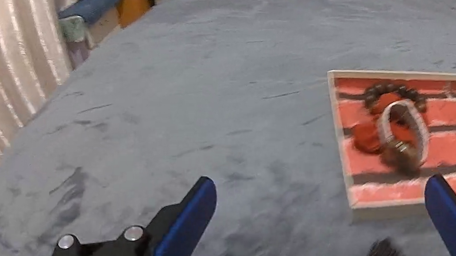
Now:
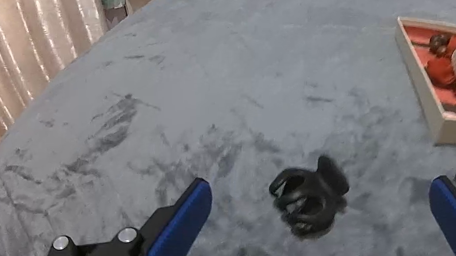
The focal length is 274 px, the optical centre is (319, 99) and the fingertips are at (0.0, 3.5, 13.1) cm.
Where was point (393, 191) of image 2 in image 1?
out of view
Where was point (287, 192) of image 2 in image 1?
out of view
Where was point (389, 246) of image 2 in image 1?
out of view
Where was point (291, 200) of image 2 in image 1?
out of view
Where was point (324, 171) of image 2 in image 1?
out of view
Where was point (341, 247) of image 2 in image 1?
out of view
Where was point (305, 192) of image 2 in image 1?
out of view
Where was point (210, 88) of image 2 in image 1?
[145, 163]
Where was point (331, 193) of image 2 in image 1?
out of view
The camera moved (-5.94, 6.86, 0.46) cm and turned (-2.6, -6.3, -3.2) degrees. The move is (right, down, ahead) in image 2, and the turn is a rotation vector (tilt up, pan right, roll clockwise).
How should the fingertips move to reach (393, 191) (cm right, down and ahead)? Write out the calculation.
In image 1: out of view, so can't triangulate
Estimated depth ≈ 20.5 cm
Right of the camera ≈ 5.9 cm
Down from the camera ≈ 7.4 cm
Offset = (right, down, depth) - fingertips = (5.9, 7.4, 20.5) - (0.0, 3.5, 13.1) = (5.9, 3.9, 7.4) cm
Would the fingertips close on that exact spot? no
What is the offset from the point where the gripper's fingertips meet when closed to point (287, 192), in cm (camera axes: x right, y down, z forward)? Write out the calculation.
In image 1: out of view, so can't triangulate
Estimated depth ≈ 17.8 cm
Right of the camera ≈ -2.2 cm
Down from the camera ≈ 6.3 cm
Offset = (right, down, depth) - fingertips = (-2.2, 6.3, 17.8) - (0.0, 3.5, 13.1) = (-2.2, 2.8, 4.7) cm
Would the fingertips close on that exact spot? no
